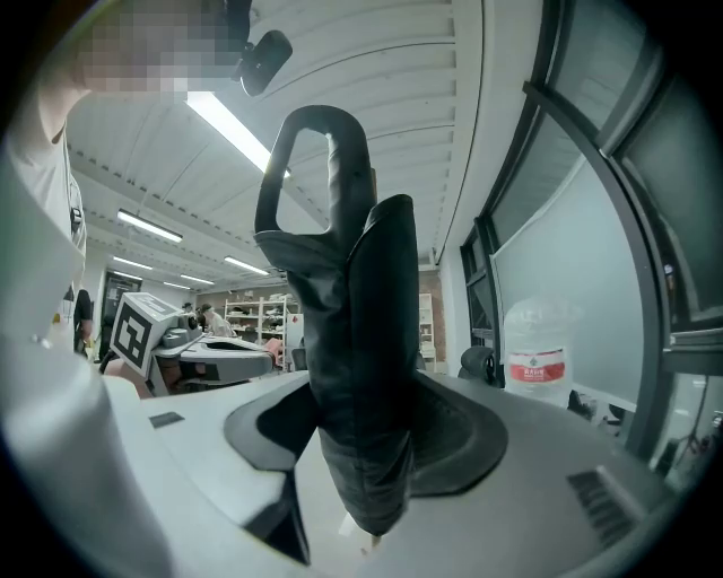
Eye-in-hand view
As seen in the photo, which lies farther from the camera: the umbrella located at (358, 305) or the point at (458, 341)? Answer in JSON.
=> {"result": "point at (458, 341)"}
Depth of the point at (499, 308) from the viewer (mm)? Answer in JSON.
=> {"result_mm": 1686}
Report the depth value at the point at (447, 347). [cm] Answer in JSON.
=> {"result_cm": 338.4}
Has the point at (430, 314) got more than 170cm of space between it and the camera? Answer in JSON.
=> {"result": true}
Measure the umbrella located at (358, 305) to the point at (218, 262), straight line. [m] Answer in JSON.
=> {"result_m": 5.852}
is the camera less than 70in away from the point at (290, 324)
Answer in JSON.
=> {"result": false}
